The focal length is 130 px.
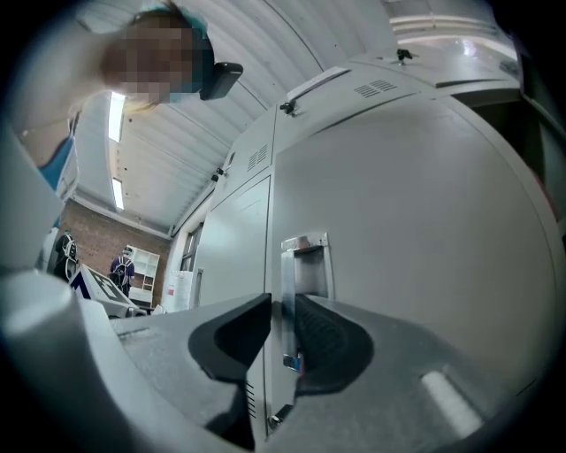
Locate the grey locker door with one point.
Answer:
(425, 221)

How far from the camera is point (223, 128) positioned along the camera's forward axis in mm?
1396

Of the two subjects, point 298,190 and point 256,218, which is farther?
point 256,218

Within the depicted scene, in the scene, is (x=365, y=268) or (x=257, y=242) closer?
(x=365, y=268)

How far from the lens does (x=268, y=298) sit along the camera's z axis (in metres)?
0.097

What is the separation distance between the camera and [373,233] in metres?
0.107

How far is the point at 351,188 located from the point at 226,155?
2141mm

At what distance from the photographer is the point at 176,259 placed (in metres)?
2.937

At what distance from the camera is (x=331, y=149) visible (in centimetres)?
15.5

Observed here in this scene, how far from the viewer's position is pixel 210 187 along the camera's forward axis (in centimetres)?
208.2

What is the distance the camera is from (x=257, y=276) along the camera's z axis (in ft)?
0.542

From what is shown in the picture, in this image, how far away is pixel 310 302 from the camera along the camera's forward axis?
0.087 meters

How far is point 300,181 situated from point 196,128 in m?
2.036

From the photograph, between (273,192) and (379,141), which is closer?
(379,141)

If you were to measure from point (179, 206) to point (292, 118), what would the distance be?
11.814 ft

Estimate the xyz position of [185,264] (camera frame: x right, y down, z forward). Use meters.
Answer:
(-2.538, 0.958, 2.933)

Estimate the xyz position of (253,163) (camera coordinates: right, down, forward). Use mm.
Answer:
(-75, -159, 310)

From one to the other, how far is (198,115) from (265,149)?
1.760m

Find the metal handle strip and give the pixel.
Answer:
(289, 291)
